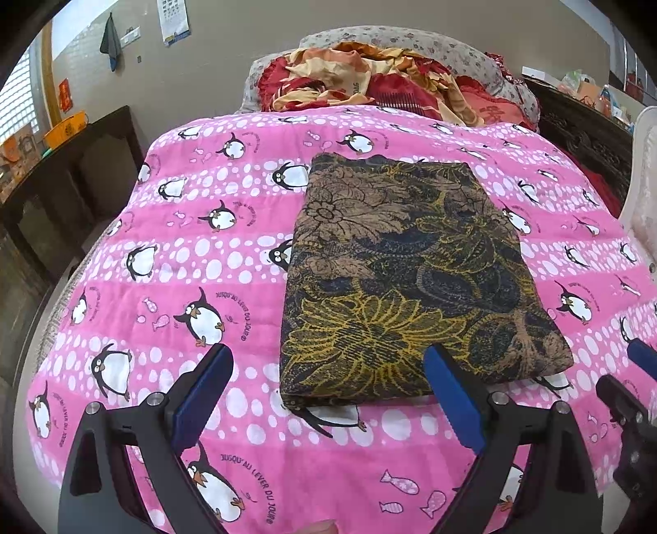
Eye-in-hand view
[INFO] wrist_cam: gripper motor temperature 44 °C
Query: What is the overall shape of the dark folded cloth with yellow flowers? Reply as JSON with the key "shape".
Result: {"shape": "roughly rectangular"}
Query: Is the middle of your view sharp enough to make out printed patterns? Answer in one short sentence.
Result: Yes, the patterns in the middle are clear and easy to make out.
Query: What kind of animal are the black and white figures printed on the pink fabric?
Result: Penguins
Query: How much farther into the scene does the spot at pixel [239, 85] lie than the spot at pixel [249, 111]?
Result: Approximately 6.4 inches.
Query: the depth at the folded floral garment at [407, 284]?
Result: Somewhere near 7.0 inches.
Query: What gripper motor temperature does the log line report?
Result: 44 °C
